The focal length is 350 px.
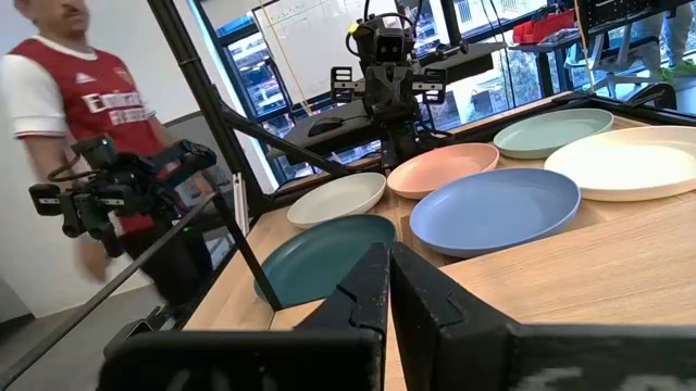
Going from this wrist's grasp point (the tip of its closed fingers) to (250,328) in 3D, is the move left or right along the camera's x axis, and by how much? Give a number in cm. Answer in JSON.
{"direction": "left", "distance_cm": 13.6}

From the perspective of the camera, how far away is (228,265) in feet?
1.98

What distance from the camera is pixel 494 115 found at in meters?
0.83

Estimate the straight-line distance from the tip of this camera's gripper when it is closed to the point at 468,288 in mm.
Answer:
213

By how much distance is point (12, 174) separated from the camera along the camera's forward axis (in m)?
2.51

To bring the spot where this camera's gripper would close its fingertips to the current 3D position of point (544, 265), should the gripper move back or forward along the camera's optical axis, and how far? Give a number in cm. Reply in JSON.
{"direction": "forward", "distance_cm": 17.9}

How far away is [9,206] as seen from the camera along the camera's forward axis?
102.07 inches

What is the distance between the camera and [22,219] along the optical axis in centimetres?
262.5

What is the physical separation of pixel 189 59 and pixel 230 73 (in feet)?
10.28

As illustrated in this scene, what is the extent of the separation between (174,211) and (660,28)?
11.979 feet

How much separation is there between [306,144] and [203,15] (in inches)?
117.88

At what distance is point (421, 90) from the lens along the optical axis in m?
0.59

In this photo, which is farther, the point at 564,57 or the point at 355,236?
the point at 564,57

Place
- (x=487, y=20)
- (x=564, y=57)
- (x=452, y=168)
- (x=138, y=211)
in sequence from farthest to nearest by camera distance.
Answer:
(x=487, y=20) → (x=564, y=57) → (x=138, y=211) → (x=452, y=168)

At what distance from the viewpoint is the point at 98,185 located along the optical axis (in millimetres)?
679

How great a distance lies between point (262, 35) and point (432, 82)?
3068 millimetres

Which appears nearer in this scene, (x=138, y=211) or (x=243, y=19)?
(x=138, y=211)

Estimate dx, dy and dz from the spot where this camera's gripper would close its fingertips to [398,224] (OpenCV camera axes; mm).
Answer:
(55, 25, 425)

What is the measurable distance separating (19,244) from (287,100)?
2461mm

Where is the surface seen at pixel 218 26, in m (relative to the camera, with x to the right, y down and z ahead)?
(-1.316, -1.623, 3.358)

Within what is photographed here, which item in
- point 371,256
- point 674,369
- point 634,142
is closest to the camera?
point 674,369

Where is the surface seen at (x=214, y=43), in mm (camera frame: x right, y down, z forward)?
(-1377, -1488, 3435)

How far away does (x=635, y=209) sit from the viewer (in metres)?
0.38

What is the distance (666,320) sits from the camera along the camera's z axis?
0.682 ft

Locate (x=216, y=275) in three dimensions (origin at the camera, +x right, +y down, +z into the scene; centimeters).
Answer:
(-23.1, 13.4, 58.6)

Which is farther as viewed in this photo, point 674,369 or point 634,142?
point 634,142
